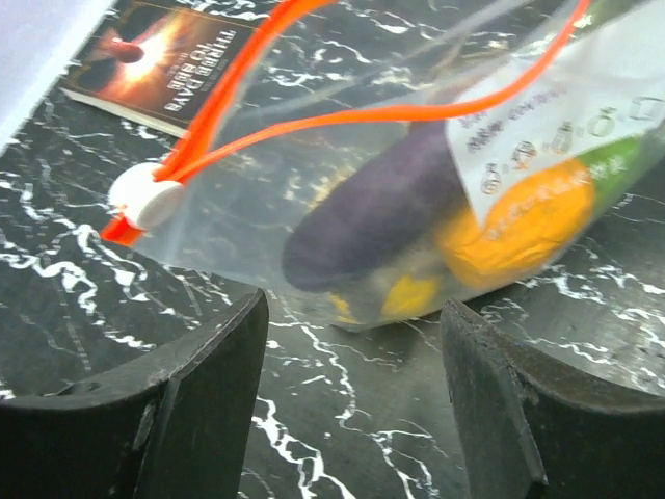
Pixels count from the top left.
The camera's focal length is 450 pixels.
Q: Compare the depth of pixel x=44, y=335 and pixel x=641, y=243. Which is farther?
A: Pixel x=44, y=335 is the farther one.
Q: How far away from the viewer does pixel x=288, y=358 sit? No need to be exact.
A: I'd estimate 35 centimetres.
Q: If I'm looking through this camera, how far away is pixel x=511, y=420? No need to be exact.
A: Maybe 8 centimetres.
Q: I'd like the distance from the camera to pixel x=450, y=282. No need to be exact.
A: It's 25 centimetres away.
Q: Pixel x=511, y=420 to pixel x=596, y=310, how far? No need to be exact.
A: Just about 27 centimetres.
